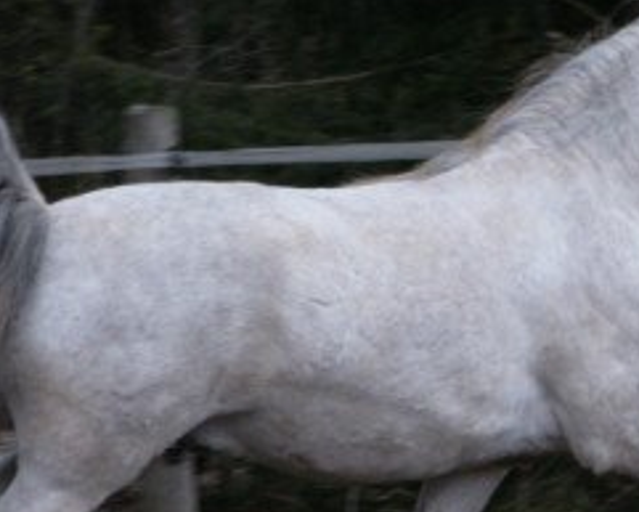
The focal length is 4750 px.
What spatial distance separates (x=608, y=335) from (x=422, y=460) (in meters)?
0.57

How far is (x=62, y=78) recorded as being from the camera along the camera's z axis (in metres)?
18.2

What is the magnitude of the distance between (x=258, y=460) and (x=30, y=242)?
39.3 inches

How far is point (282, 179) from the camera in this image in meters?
16.9

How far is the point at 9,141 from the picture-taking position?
11.7m

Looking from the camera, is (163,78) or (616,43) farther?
(163,78)

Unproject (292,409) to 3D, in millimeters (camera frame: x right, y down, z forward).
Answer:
(-65, 374, 11554)

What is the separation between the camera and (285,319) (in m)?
11.4

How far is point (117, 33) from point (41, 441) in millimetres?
9795

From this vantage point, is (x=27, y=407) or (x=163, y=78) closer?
(x=27, y=407)

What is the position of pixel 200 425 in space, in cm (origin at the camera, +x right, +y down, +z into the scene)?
(-29, 41, 1158)

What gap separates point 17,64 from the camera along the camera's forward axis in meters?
20.3

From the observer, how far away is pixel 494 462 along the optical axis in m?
12.2

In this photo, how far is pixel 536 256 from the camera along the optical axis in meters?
12.0

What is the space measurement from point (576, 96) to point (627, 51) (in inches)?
8.8

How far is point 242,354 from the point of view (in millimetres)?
11348

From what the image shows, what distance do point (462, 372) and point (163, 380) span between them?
2.91ft

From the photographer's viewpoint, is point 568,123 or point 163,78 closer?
point 568,123

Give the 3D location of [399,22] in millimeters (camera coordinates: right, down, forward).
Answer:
(303, -889, 18125)

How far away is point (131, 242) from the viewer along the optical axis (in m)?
11.3

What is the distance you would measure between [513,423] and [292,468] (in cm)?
57
